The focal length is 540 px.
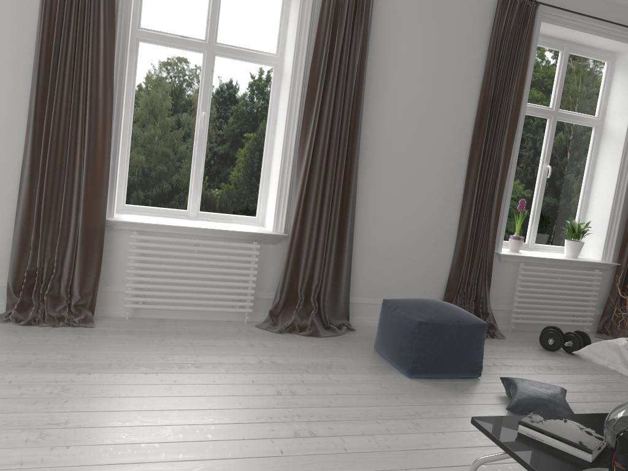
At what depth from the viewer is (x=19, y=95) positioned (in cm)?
338

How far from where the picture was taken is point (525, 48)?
4335 mm

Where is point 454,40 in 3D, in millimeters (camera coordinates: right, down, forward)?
(1093, -1512, 4223)

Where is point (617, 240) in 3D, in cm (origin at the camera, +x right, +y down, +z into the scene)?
(281, 4, 504)

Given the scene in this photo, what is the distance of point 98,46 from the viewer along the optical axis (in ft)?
11.1

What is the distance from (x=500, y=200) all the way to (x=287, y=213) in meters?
1.78

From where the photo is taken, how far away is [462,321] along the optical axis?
336 cm

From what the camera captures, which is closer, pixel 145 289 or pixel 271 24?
pixel 145 289

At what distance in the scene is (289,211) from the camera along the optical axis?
4.03 metres

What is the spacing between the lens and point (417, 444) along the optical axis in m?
2.49

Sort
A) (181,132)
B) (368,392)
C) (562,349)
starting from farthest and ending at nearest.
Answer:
(562,349) → (181,132) → (368,392)

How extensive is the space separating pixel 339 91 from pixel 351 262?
1272 millimetres

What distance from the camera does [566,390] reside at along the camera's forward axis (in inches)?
126

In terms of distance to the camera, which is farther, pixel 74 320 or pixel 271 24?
pixel 271 24

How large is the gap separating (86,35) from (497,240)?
3.46 metres

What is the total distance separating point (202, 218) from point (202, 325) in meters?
0.85

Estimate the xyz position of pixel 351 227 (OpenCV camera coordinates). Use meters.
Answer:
(0.29, -0.06, 4.13)

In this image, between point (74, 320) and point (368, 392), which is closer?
point (368, 392)

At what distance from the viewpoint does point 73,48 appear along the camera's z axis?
333 centimetres

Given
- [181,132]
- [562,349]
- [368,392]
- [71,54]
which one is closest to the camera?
[368,392]

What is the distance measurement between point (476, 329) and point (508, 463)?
3.45 ft

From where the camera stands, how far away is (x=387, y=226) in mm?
4297

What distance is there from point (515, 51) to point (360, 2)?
53.7 inches
